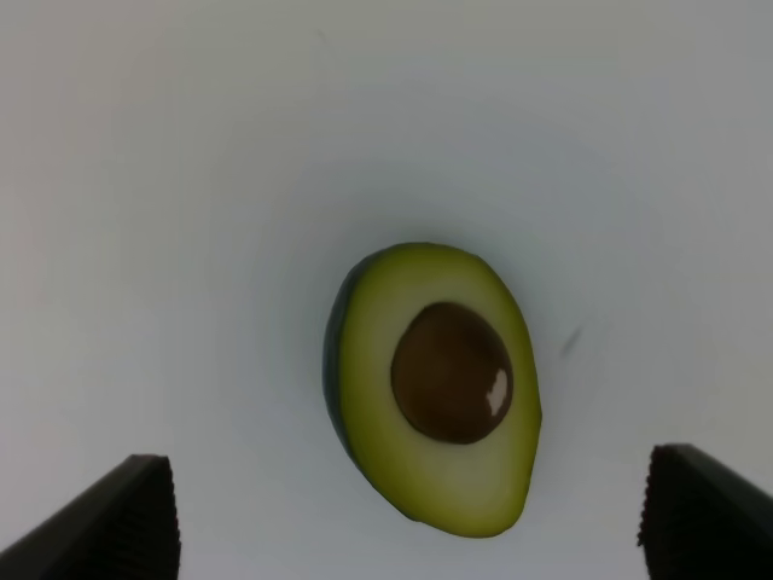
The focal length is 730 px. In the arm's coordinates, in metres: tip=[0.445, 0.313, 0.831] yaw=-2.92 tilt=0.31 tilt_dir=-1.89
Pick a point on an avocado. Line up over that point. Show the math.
Avocado: pixel (435, 387)
Spot straight below the gripper: (361, 372)
Gap right in the image ≈ 0.020 m
Gap up in the image ≈ -0.004 m
Image right, in the arm's axes = (cos(yaw), sin(yaw)) = (cos(-2.92), sin(-2.92)) = (-0.976, -0.220)
Image up, in the arm's axes = (-sin(yaw), cos(yaw)) = (0.220, -0.976)
Move = gap right × image right + gap up × image up = 0.020 × (-0.976, -0.220) + (-0.004) × (0.220, -0.976) = (-0.020, 0.000) m
Goal = tip + move = (0.445, 0.313) + (-0.020, 0.000) = (0.425, 0.313) m
Length of the move = √((-0.020)² + 0.000²) = 0.02000 m
Lined up before the move (within 0.02 m)? 0.02000 ≥ 0.02, so no
